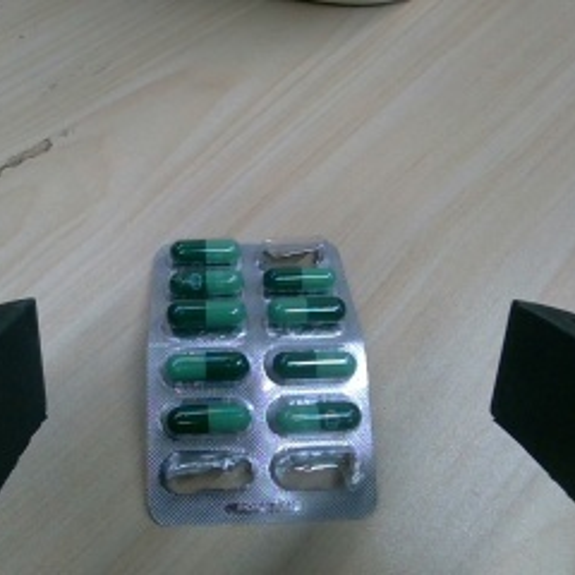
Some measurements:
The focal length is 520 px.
(1) I'm about to grab the blister pack at pixel [259, 458]. How wide is it in centimeters?
Solution: Approx. 5.9 cm
(2) what is distance of the blister pack at pixel [259, 458] to the camera
(in centimeters)
Solution: Approx. 13.4 cm
